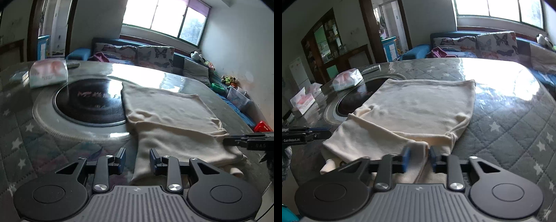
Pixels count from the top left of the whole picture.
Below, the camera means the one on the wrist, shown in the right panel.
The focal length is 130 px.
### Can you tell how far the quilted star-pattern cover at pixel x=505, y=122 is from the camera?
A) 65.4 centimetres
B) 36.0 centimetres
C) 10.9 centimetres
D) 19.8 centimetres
D

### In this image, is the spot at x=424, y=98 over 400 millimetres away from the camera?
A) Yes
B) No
B

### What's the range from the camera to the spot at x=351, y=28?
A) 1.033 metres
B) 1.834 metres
B

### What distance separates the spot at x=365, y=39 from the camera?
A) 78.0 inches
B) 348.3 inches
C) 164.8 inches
A

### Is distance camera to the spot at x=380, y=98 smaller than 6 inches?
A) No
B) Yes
A

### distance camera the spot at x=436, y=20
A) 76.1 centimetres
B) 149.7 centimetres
B

